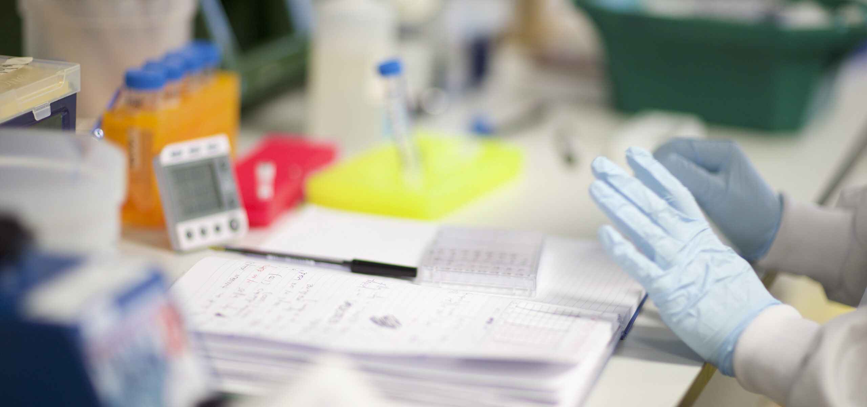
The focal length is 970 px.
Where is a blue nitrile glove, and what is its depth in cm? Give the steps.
Pixel: (677, 256)
Edge pixels: (603, 157), (733, 374)
Size in pixels = sqrt((733 - 603)^2 + (374 - 157)^2) = 253 px
Actual size ≈ 17.5 cm
Distance = focal length * actual size / size in pixels = 970 * 17.5 / 253 = 67.1 cm
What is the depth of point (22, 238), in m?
0.505
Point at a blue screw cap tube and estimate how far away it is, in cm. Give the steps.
Pixel: (401, 121)
Edge pixels: (387, 60), (414, 187)
Size in pixels = sqrt((414 - 387)^2 + (187 - 60)^2) = 130 px
Actual size ≈ 11.8 cm
Distance = focal length * actual size / size in pixels = 970 * 11.8 / 130 = 88.0 cm
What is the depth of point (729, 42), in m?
1.096
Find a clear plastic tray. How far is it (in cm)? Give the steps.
Pixel: (483, 260)
Edge pixels: (421, 261), (538, 260)
Size in pixels = sqrt((538 - 421)^2 + (261 - 260)^2) = 117 px
Actual size ≈ 8.9 cm
Distance = focal length * actual size / size in pixels = 970 * 8.9 / 117 = 73.8 cm
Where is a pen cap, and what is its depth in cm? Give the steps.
Pixel: (381, 269)
Edge pixels: (349, 266), (417, 272)
Size in pixels = sqrt((417 - 349)^2 + (272 - 266)^2) = 68 px
Actual size ≈ 5.1 cm
Distance = focal length * actual size / size in pixels = 970 * 5.1 / 68 = 72.8 cm
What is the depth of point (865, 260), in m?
0.753
